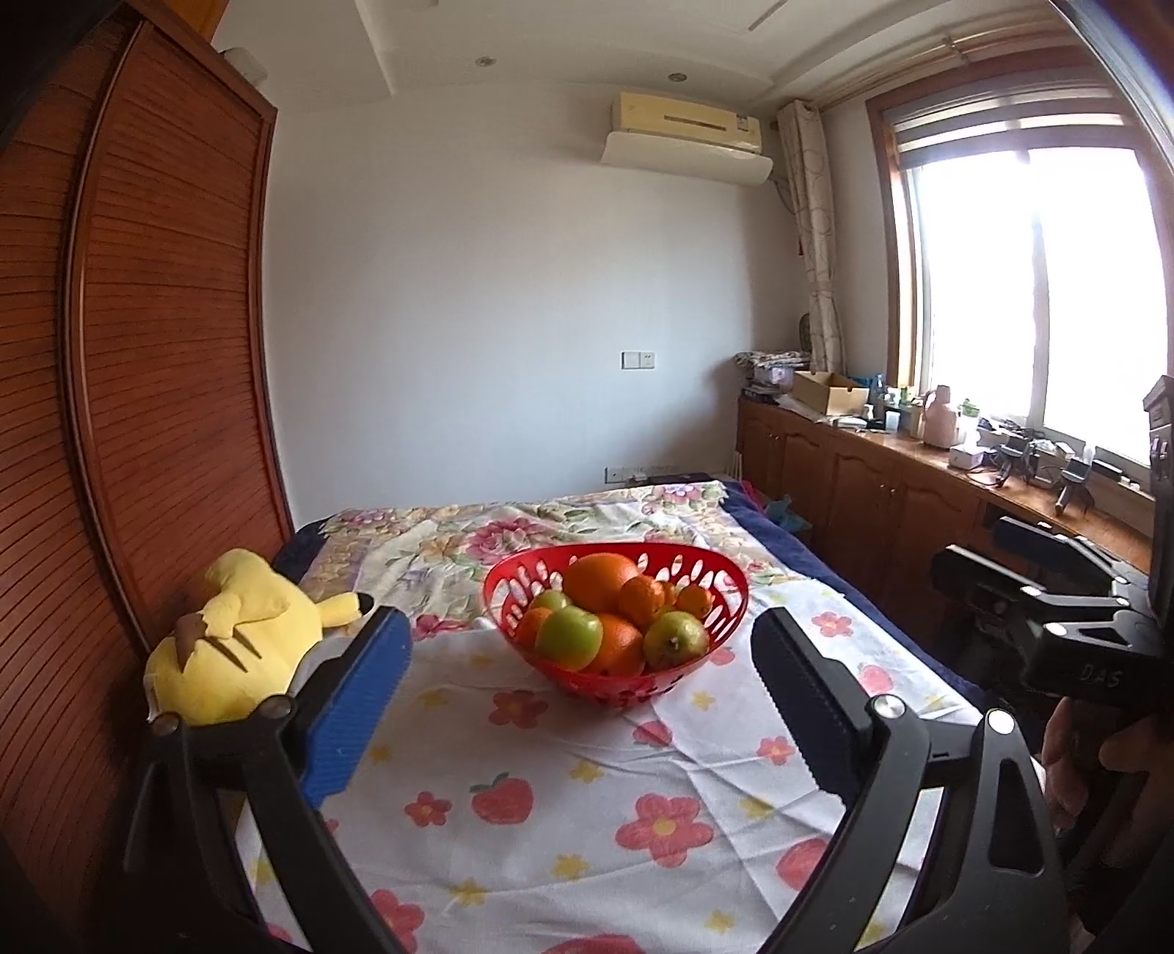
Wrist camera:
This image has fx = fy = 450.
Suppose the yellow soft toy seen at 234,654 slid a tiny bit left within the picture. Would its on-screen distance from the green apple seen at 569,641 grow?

yes

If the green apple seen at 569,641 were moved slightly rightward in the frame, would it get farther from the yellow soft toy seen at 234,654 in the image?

yes

